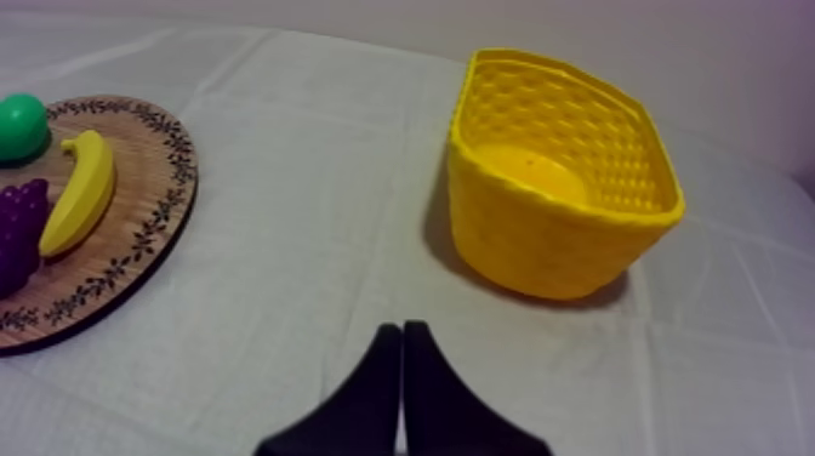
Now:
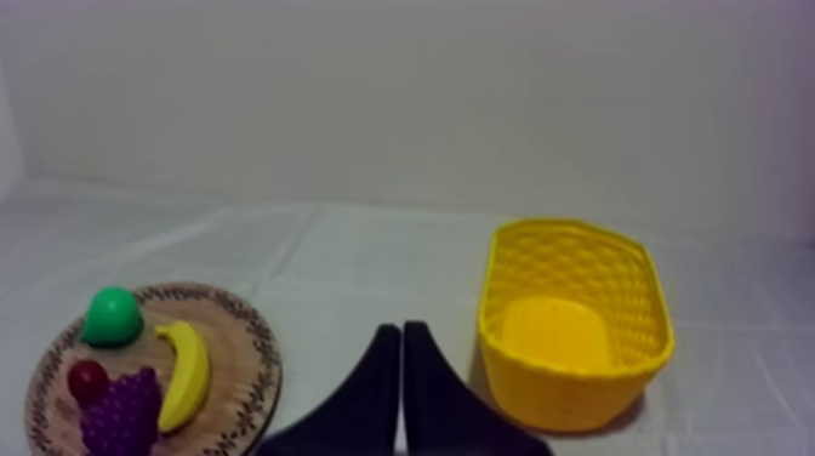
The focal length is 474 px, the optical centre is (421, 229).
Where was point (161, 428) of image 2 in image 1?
[42, 252]
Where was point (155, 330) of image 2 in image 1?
[62, 145]
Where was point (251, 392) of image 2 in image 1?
[156, 210]
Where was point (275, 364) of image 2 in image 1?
[190, 179]
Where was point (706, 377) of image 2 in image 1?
[694, 271]
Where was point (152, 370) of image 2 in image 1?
[44, 183]
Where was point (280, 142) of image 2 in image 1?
out of view
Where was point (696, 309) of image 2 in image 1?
hidden
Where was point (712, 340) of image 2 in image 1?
[699, 234]
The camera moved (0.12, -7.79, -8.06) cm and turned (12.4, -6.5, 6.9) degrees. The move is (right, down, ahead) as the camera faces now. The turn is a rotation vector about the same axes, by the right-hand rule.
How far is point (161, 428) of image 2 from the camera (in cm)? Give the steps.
Match in image 1: (42, 252)
Lens distortion: too large to triangulate
Depth by eye: about 36.0 cm
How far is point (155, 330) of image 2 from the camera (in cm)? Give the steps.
Match in image 1: (62, 145)
Lens distortion: too large to triangulate
Depth by eye: about 47.2 cm
